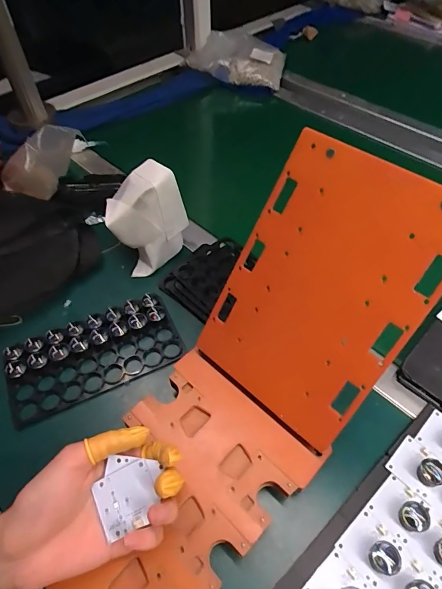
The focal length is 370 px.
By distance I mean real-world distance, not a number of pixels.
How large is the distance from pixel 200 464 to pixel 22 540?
0.145 m

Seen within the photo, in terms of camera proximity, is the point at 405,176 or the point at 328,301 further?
the point at 328,301

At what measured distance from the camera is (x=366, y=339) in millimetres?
306

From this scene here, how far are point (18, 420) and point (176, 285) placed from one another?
0.758ft

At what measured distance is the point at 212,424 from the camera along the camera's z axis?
0.359 meters

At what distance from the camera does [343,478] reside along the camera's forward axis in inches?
14.37

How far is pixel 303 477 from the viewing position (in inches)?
13.02

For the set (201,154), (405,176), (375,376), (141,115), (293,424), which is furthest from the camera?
(201,154)

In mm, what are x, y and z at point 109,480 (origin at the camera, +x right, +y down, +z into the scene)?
(-87, 145, 292)

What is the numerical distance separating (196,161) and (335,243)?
0.813 metres

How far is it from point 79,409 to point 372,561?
0.311 meters

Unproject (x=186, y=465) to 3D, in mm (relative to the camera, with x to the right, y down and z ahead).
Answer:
(-32, 156, 340)

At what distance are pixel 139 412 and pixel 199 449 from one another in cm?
6.8

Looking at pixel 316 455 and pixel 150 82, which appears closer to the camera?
pixel 316 455

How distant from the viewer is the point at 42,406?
40.4 centimetres

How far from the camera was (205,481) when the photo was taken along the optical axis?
332 mm

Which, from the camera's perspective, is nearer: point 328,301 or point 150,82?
point 328,301

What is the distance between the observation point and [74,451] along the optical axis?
0.284 m

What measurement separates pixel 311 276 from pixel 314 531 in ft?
0.752

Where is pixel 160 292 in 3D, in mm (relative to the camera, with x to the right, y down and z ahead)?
(-80, -3, 493)

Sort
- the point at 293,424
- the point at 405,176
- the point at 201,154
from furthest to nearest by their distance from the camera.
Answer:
the point at 201,154, the point at 293,424, the point at 405,176

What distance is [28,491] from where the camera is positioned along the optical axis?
26.3 centimetres

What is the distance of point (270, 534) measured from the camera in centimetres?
33.7
